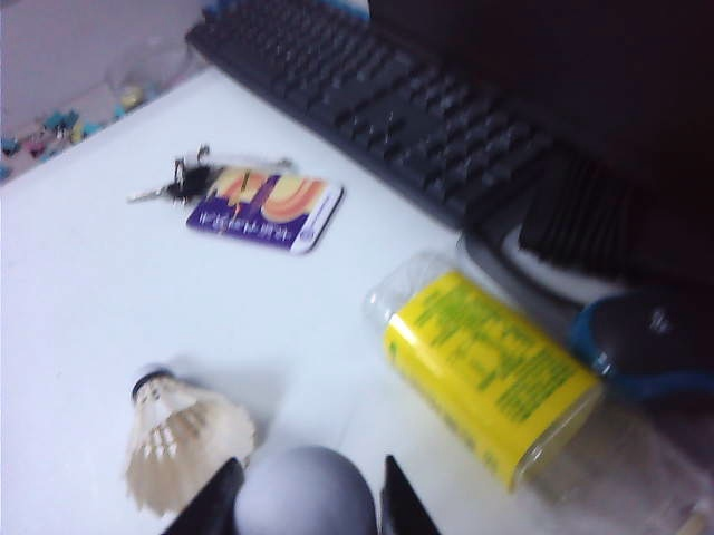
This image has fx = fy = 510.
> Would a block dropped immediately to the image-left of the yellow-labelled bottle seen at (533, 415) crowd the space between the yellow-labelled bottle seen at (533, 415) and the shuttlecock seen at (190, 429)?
yes
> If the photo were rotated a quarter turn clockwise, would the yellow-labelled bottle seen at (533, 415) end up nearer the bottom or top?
bottom
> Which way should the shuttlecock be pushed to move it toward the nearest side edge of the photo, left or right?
left
